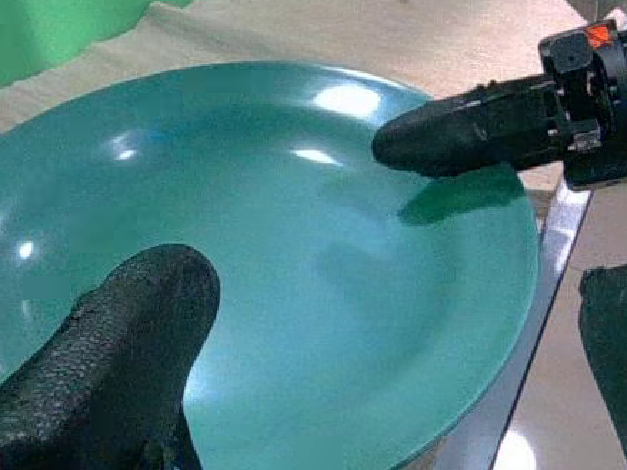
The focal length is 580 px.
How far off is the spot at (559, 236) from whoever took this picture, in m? 0.258 m
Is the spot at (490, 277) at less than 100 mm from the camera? no
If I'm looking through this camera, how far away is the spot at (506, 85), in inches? 8.5 in
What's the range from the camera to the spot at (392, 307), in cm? 21.4 cm
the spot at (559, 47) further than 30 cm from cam no
